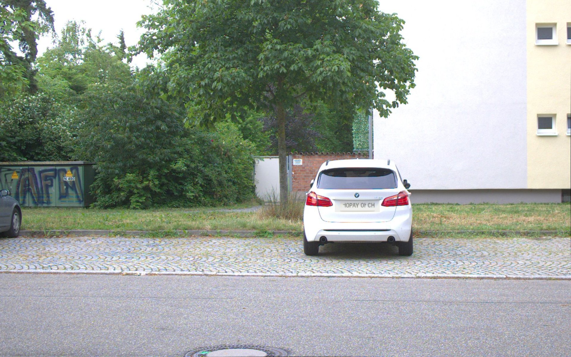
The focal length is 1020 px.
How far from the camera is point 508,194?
3157 centimetres

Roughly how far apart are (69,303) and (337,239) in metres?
6.55

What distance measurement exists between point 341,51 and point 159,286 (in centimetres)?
932

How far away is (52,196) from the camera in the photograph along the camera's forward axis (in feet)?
99.7

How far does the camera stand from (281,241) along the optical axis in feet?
62.2

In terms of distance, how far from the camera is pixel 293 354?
748cm

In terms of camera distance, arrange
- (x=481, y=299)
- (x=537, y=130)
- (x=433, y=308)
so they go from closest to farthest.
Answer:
(x=433, y=308) → (x=481, y=299) → (x=537, y=130)

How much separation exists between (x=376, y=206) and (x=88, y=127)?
736 inches

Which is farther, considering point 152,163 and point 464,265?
point 152,163

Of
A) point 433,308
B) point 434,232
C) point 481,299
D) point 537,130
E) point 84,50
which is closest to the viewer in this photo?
point 433,308

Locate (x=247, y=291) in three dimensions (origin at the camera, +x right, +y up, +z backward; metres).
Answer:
(-0.40, -1.31, -11.51)

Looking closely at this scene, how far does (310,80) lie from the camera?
23179 millimetres

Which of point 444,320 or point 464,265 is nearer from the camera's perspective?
point 444,320

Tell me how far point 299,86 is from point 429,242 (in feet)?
17.1

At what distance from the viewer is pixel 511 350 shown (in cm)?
773

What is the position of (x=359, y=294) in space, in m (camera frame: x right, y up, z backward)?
(0.84, -1.31, -11.25)

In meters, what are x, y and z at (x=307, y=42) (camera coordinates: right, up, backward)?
(0.49, 2.69, -20.86)

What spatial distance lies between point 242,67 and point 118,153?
31.1ft

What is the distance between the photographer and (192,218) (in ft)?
79.7

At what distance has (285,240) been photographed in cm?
1921

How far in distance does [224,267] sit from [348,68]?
240 inches

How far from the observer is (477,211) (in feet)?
84.1

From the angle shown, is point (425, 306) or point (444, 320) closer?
point (444, 320)
